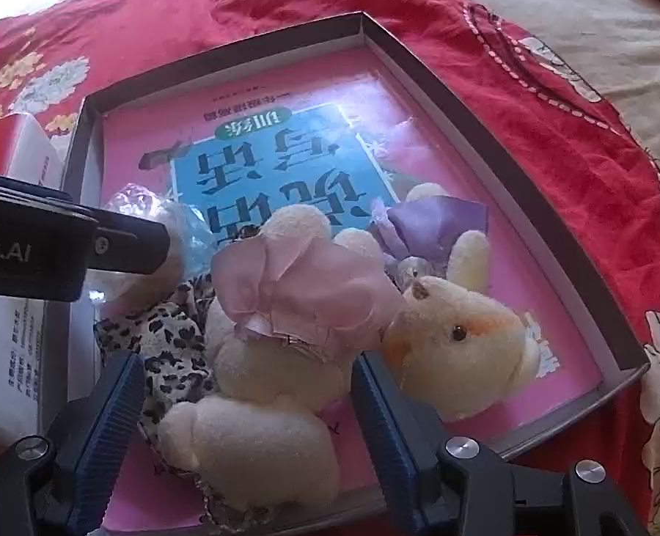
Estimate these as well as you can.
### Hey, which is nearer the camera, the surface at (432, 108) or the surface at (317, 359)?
surface at (317, 359)

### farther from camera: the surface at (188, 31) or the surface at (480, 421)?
surface at (188, 31)

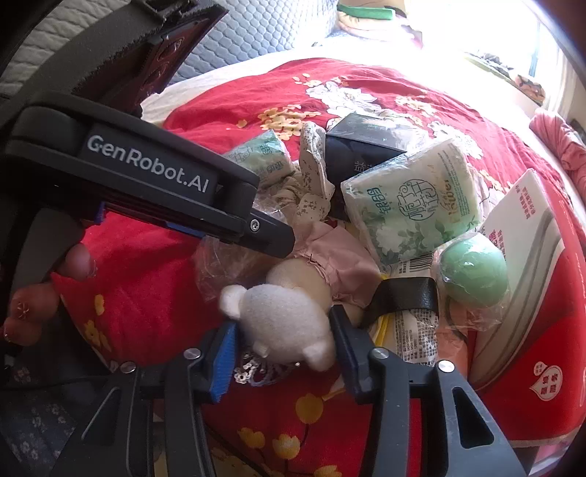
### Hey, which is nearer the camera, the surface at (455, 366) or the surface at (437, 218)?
surface at (455, 366)

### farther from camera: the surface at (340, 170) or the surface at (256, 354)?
surface at (340, 170)

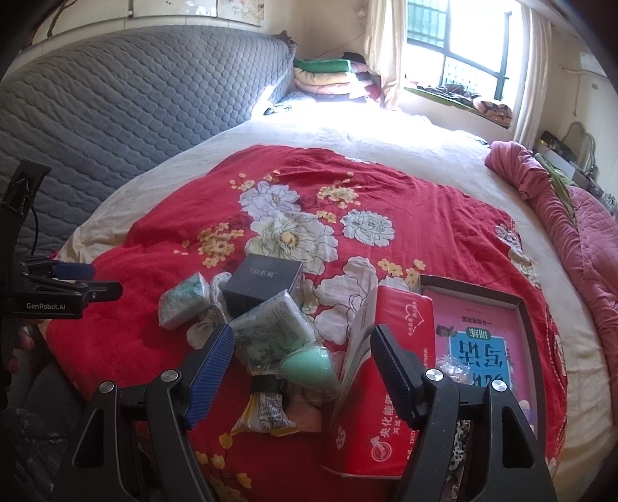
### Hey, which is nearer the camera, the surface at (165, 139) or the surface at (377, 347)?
surface at (377, 347)

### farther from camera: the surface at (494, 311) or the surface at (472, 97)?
surface at (472, 97)

